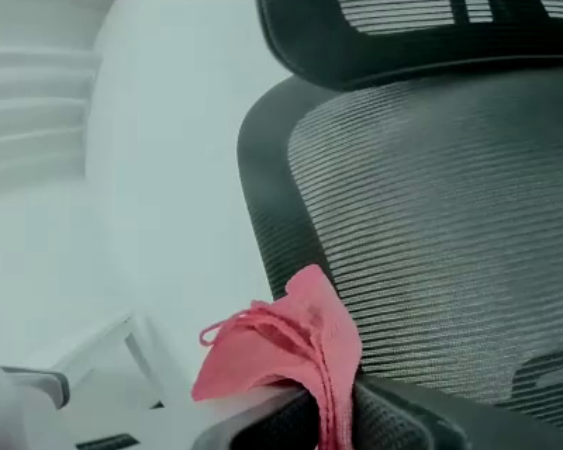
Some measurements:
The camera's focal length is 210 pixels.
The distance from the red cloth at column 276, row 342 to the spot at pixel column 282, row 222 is 10 cm.
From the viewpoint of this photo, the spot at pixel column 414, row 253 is 11 cm away.
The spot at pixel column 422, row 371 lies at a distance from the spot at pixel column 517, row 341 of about 6 cm.
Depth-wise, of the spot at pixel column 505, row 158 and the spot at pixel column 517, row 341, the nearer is the spot at pixel column 517, row 341.
